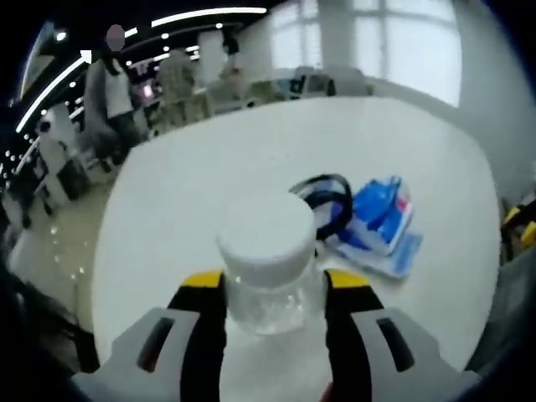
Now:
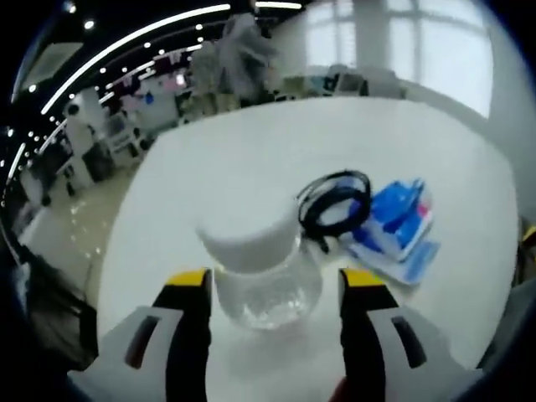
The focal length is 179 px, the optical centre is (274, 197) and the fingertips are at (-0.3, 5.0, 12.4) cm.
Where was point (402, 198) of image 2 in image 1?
[382, 195]
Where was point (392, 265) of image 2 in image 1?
[380, 260]
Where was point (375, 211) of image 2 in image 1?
[356, 211]
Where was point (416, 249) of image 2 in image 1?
[401, 242]
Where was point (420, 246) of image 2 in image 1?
[404, 239]
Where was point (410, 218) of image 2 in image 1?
[391, 213]
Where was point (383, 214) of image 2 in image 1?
[365, 213]
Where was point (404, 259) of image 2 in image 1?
[391, 252]
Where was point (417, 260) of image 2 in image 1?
[403, 252]
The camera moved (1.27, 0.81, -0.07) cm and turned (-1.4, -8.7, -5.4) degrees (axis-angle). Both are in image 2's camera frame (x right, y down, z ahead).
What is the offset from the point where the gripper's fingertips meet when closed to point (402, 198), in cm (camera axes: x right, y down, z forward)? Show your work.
Same point in image 1: (382, 195)
Lens distortion: too large to triangulate
Estimated depth ≈ 21.4 cm
Right of the camera ≈ 18.9 cm
Down from the camera ≈ 0.0 cm
From the fingertips = (right, down, depth) - fingertips = (18.9, 0.0, 21.4) - (-0.3, 5.0, 12.4) = (19.2, -5.0, 9.0) cm
Would the fingertips close on that exact spot? no
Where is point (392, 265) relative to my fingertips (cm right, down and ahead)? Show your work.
Same point in image 1: (380, 260)
Lens distortion: too large to triangulate
Estimated depth ≈ 17.8 cm
Right of the camera ≈ 15.0 cm
Down from the camera ≈ 8.5 cm
From the fingertips = (right, down, depth) - fingertips = (15.0, 8.5, 17.8) - (-0.3, 5.0, 12.4) = (15.3, 3.5, 5.4) cm
Would the fingertips close on that exact spot? no
